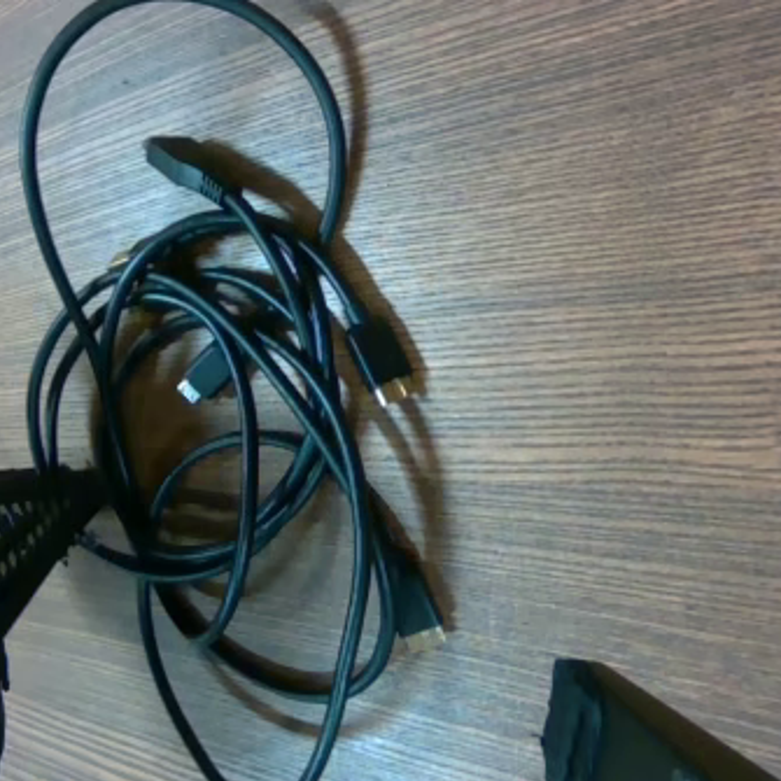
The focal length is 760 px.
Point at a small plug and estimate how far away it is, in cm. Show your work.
Location: (374, 341)
Endpoints: (362, 323), (401, 400)
Size in pixels = sqrt((401 - 362)^2 + (400 - 323)^2) = 86 px
Physical size ≈ 2.8 cm
Distance = focal length * physical size / size in pixels = 760 * 2.8 / 86 = 24.7 cm
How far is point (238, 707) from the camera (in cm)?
30.5
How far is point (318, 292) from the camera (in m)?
0.254
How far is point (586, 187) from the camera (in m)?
0.205
